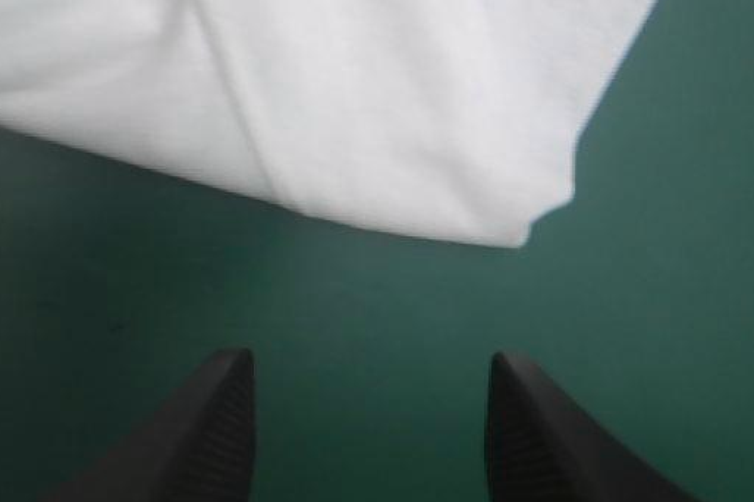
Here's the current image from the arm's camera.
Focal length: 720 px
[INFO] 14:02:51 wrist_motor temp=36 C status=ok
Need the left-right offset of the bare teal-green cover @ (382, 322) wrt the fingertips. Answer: Right 0.004 m
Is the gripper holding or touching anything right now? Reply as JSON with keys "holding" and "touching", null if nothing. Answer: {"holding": null, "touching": null}
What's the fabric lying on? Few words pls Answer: a flat, plain surface
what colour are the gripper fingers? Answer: black or dark grey
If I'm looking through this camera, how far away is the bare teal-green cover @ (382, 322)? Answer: 0.225 m
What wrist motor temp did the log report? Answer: The log reported a wrist motor temperature of 36 C.
